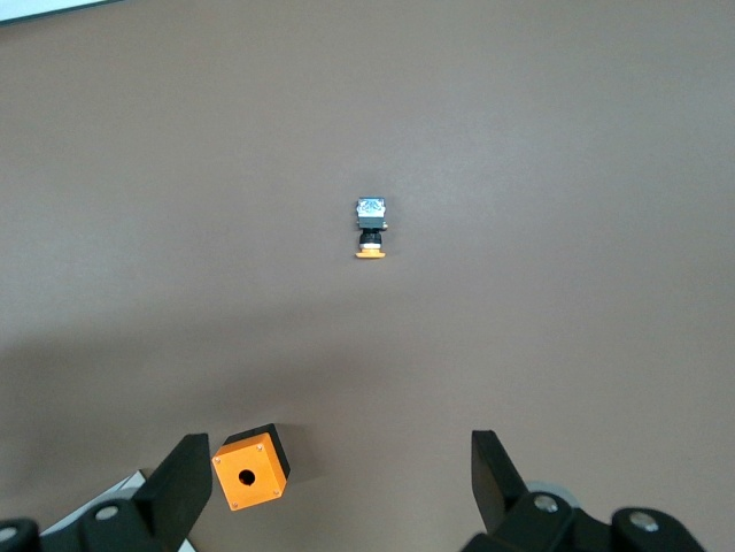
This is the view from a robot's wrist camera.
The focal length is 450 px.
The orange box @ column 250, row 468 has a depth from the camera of 57 centimeters.
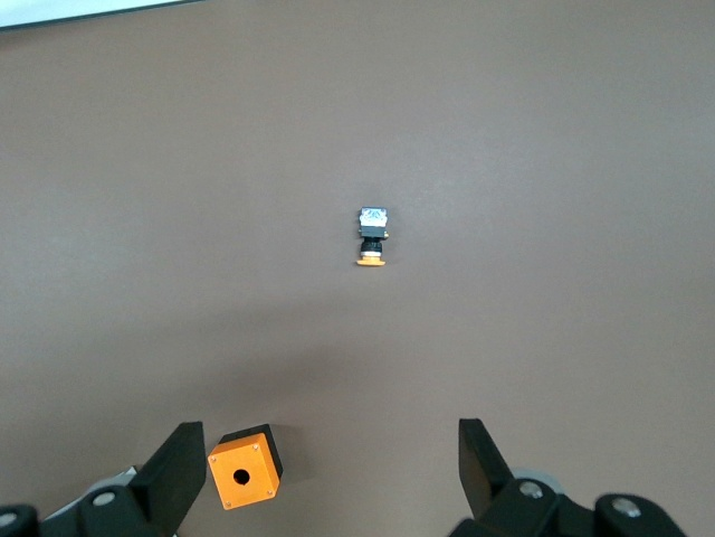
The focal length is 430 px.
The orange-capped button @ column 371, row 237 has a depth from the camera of 58 centimeters.
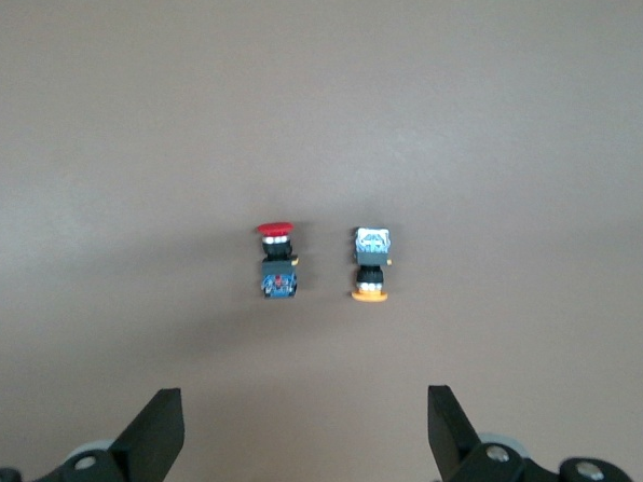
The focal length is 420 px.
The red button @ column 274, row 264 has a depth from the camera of 44 centimeters.
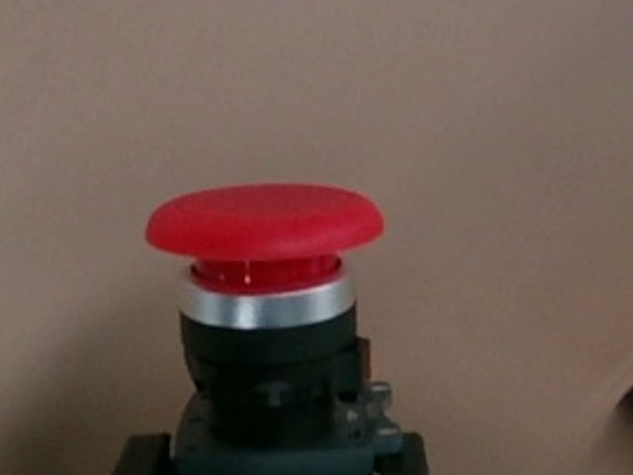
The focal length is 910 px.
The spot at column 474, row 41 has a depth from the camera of 42 centimeters.
